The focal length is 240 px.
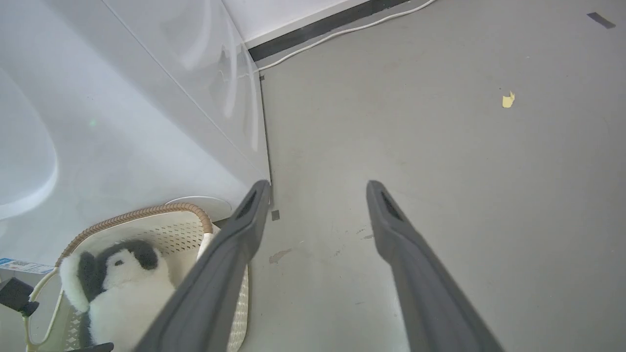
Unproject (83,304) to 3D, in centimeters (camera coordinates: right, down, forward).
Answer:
(-32.5, 18.9, 32.7)

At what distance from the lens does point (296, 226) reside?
1.485 feet

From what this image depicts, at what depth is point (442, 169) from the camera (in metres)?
0.429

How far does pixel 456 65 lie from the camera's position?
53.1 centimetres

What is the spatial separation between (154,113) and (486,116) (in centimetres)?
54.3

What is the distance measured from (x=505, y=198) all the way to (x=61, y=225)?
2.374 ft

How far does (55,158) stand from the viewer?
0.265m

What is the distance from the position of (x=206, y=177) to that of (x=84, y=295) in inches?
9.60

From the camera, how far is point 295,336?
363 mm

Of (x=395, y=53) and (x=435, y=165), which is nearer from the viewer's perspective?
(x=435, y=165)

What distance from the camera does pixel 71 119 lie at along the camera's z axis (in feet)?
0.746

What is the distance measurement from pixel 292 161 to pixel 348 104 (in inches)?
7.51

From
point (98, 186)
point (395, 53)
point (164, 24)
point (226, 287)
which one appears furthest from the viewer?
point (395, 53)

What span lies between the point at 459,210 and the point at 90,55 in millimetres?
491

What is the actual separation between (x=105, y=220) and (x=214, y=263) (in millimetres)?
446

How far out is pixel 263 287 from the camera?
0.414 m

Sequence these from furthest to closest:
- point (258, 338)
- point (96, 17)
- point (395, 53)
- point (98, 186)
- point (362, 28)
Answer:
point (362, 28)
point (395, 53)
point (258, 338)
point (98, 186)
point (96, 17)

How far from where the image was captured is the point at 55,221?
1.198ft

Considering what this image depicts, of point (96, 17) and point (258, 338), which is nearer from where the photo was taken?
point (96, 17)

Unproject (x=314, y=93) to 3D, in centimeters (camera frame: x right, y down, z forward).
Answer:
(0.9, -20.5, 61.7)

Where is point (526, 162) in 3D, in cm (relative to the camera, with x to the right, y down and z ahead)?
(36.6, -1.8, 39.4)

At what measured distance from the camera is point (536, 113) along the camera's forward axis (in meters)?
0.429

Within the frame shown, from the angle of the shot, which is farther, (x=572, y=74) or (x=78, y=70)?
(x=572, y=74)
